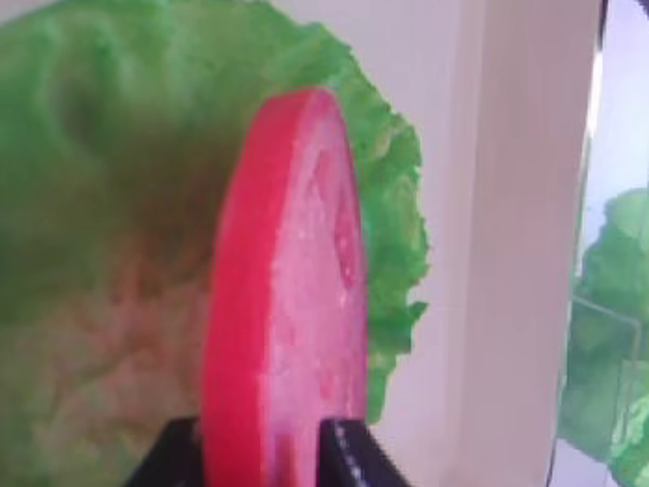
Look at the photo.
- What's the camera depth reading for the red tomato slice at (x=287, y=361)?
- 4.0 in
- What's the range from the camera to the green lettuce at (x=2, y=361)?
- 5.3 in
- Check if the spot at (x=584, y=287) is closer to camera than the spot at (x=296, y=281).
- nope
